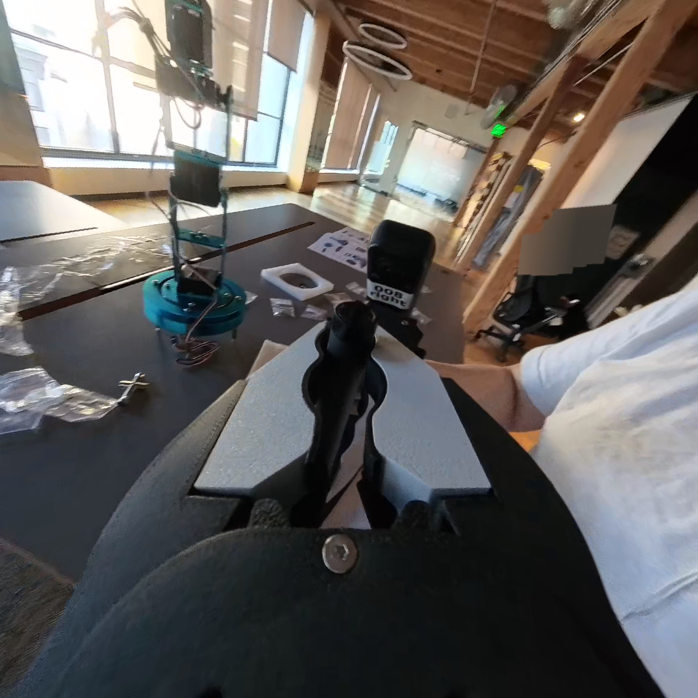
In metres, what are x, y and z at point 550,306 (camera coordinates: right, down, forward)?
(1.880, -0.399, 2.736)

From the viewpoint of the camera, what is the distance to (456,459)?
7.0 centimetres

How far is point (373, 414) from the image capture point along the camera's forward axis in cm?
8.3

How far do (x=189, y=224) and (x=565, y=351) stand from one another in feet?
2.713

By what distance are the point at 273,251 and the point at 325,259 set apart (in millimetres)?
147

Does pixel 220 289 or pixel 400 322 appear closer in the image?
pixel 400 322

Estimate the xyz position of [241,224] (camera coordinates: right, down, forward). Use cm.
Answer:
(-30.9, -35.7, 84.3)

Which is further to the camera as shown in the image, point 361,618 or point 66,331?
point 66,331

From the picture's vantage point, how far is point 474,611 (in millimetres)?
44

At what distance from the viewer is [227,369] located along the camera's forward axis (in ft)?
1.301

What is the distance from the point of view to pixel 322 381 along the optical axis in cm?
11.7

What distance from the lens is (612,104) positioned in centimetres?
207.7

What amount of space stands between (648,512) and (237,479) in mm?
284

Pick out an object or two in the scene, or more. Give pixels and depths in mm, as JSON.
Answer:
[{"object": "teal round-based arm kit", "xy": [192, 298], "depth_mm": 371}, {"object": "black pen-shaped screwdriver", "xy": [340, 396], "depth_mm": 119}, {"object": "white foam square", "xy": [296, 279], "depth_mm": 676}]

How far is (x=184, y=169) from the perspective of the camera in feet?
0.980

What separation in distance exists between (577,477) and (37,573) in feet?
4.909

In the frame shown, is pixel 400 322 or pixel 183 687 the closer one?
pixel 183 687

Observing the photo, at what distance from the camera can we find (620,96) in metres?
2.047
